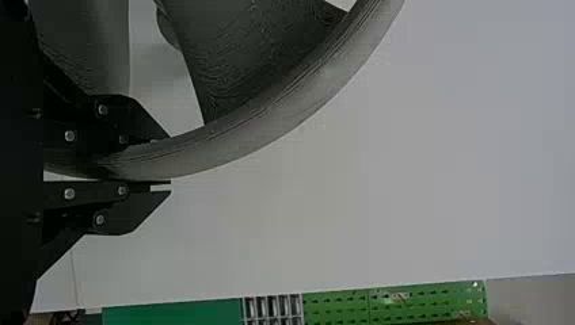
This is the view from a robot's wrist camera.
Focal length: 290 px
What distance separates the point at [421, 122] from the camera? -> approximately 326 millimeters
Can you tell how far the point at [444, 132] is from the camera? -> approximately 325 millimeters
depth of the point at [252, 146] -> approximately 117 millimeters
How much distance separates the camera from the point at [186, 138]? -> approximately 112 millimeters
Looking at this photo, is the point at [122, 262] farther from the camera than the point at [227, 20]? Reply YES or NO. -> YES
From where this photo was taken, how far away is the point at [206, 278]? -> approximately 342 millimeters
